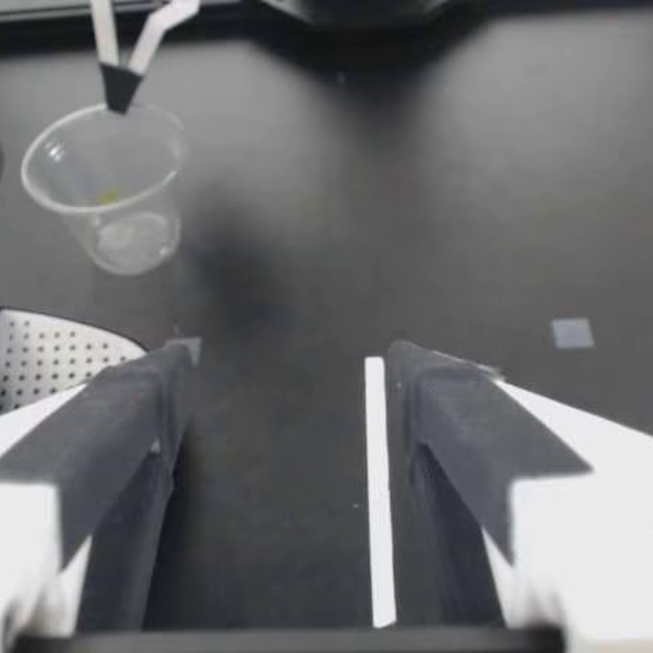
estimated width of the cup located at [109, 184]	8.1cm
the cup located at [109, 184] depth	53.9cm
